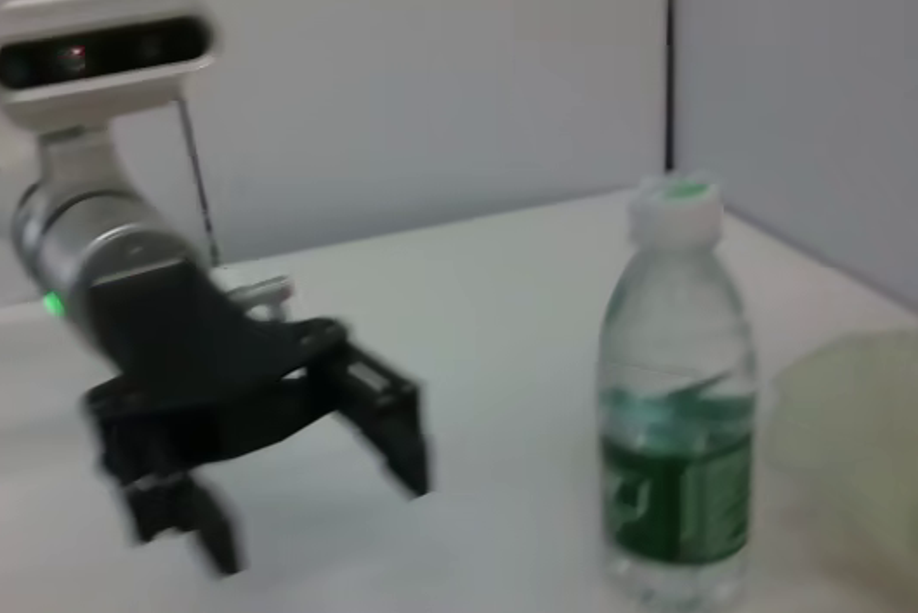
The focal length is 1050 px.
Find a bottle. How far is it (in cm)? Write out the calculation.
Location: (677, 358)
Opposite edges: (599, 395), (754, 395)
Size in pixels = 754 − 599 = 155 px
Actual size ≈ 5.6 cm
Distance from the camera = focal length × actual size / size in pixels = 1050 × 5.6 / 155 = 37.9 cm
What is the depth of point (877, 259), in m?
0.677
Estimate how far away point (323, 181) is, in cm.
86.9
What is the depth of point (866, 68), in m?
0.648
